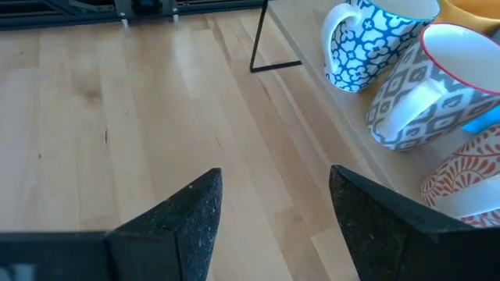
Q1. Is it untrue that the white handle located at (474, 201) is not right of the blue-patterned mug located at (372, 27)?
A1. Yes

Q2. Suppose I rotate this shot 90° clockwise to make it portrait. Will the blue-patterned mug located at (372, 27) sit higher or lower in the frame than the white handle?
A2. Higher

